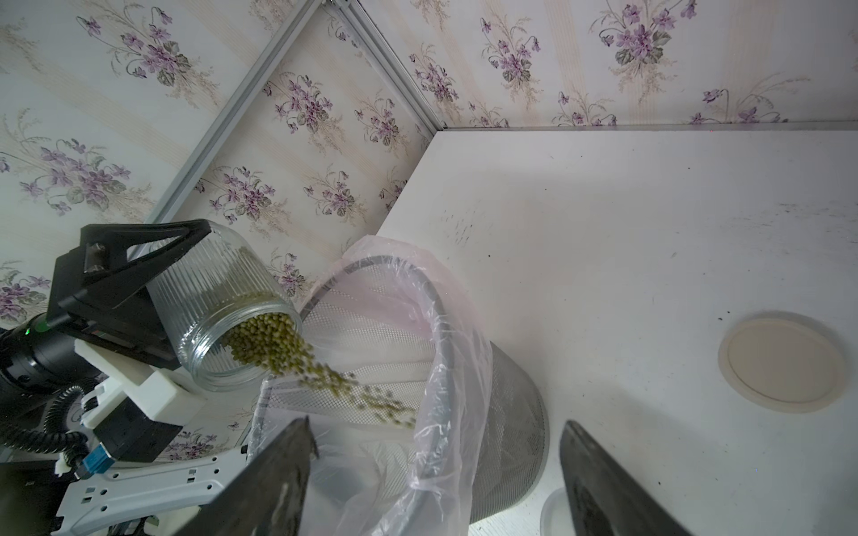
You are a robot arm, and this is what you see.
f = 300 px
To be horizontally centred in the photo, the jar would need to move right.
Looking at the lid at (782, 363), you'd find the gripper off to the left in this shot.
